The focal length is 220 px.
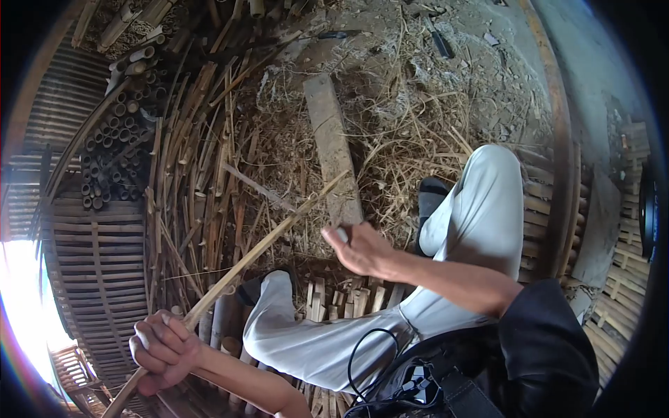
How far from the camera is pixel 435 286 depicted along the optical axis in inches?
11.48

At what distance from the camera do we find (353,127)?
0.75 meters

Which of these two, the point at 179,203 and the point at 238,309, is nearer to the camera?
the point at 238,309

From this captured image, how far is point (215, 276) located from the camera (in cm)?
101.4

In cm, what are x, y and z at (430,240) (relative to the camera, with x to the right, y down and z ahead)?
(30.0, 9.1, 57.1)

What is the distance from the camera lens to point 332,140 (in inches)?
28.09

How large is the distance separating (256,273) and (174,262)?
0.47 meters

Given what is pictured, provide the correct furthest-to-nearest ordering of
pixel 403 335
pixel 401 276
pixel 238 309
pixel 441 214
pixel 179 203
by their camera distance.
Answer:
pixel 179 203 > pixel 238 309 > pixel 441 214 > pixel 403 335 > pixel 401 276

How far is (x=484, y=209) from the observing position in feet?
0.98

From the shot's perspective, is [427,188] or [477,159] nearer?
[477,159]

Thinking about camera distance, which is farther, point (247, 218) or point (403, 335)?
point (247, 218)

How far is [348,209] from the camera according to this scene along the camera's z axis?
717mm

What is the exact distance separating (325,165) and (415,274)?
0.52 meters

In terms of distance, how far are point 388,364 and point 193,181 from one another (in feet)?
3.47

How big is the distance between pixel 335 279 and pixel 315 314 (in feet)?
0.55

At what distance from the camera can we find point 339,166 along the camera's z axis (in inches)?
28.00

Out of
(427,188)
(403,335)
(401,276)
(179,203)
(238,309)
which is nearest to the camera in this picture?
(401,276)

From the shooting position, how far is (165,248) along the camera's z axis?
34.98 inches

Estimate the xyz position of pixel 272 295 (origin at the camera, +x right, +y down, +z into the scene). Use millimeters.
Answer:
(-171, 268, 615)

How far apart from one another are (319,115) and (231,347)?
1.10m

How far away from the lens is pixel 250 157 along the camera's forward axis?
878 mm

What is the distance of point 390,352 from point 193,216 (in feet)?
3.23

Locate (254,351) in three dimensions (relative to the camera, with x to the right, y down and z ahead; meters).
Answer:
(-0.179, 0.346, 0.419)
